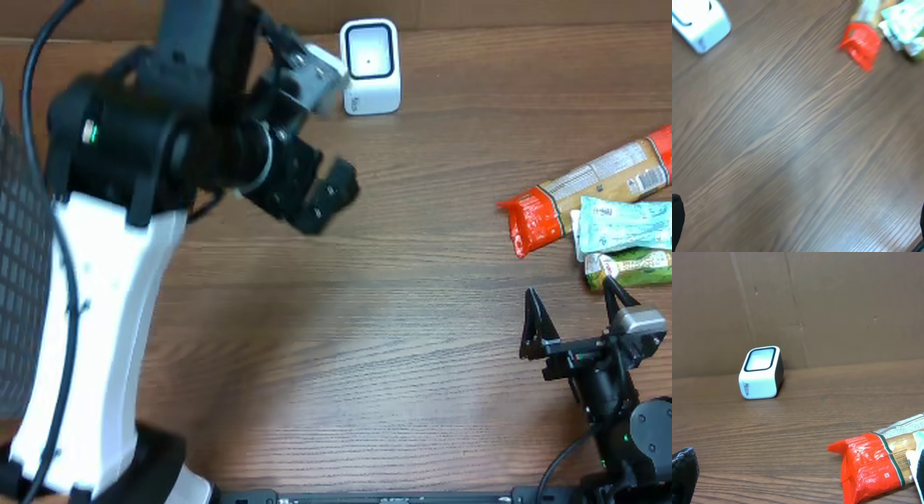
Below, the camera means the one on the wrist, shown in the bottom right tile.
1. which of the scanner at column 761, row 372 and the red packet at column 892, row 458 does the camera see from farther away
the scanner
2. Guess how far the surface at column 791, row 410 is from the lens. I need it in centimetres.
approximately 46.7 centimetres
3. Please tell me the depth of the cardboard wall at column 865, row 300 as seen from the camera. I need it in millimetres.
approximately 538 millimetres
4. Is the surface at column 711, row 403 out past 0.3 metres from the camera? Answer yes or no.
yes
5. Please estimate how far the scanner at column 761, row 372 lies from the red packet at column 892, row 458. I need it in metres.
approximately 0.334 metres
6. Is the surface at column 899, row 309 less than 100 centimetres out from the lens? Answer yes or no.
yes
